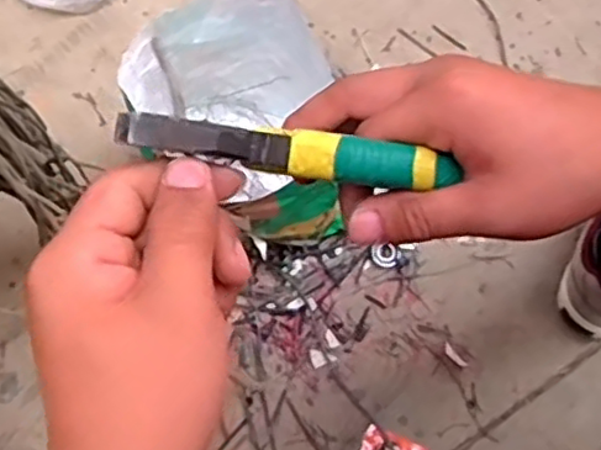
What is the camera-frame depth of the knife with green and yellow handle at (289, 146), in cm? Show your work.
Edges: (115, 135), (463, 172)
True size across the view ≈ 13.5 cm
Size in pixels = √((463 - 115)² + (172 - 135)²) = 350 px
Focal length ≈ 760 px
Distance from the camera = focal length × true size / size in pixels = 760 × 13.5 / 350 = 29.3 cm
